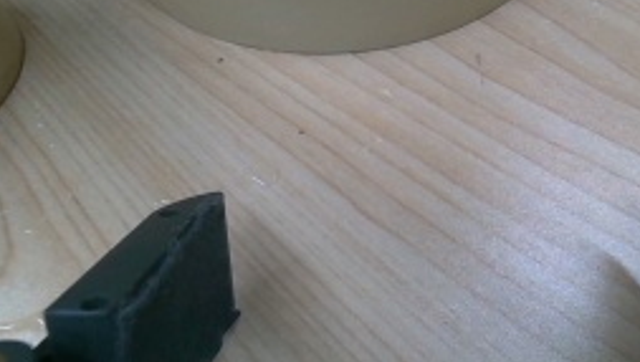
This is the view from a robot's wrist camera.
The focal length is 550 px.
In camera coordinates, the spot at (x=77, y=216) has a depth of 12 centimetres.
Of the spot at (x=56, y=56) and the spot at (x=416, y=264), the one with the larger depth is the spot at (x=56, y=56).
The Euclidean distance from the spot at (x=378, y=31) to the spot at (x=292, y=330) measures 7 centimetres.
